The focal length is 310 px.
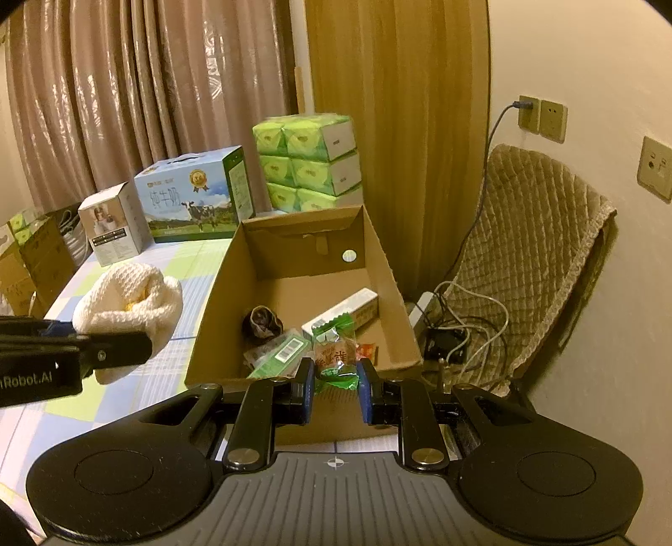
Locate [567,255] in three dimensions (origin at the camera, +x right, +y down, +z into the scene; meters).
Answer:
(0.462, -0.071, 0.497)

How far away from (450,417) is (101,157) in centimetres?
196.6

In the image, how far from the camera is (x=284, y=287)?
574 millimetres

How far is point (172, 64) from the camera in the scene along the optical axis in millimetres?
1111

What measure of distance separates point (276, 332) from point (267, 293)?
130 mm

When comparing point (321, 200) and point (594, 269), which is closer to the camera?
point (594, 269)

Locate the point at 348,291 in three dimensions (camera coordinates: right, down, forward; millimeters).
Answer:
(26, 0, 553)

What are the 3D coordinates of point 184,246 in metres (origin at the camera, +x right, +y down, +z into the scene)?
(-0.388, -0.116, 0.750)

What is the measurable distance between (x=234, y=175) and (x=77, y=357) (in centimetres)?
67.7

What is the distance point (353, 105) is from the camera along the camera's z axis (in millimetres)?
704

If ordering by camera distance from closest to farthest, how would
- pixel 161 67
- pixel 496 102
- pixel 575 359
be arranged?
1. pixel 575 359
2. pixel 496 102
3. pixel 161 67

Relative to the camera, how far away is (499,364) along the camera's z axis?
0.75m

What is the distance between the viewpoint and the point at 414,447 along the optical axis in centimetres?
6.0

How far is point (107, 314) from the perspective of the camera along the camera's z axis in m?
0.14

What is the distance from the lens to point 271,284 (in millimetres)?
585

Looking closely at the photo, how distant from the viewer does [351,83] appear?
2.187 feet

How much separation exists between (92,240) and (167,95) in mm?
1049

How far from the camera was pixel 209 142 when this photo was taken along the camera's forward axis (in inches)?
55.97

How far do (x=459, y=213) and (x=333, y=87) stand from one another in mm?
558

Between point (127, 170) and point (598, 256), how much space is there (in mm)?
2033

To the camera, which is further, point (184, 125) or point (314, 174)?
point (184, 125)

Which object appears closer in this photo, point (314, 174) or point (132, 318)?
point (132, 318)

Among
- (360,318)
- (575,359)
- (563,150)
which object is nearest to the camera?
(360,318)
